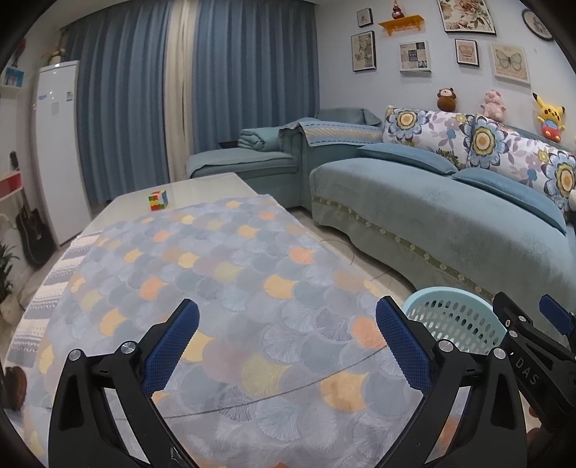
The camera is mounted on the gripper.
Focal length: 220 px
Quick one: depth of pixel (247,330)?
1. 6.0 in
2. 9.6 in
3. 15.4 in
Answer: 2. 9.6 in
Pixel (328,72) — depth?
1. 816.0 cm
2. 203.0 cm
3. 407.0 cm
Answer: 2. 203.0 cm
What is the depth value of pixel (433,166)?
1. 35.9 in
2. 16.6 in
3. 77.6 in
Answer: 1. 35.9 in
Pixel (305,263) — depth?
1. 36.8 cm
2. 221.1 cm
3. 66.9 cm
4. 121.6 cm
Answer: 1. 36.8 cm
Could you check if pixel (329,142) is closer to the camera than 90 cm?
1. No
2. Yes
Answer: 1. No
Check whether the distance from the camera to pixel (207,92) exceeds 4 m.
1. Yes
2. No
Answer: 2. No
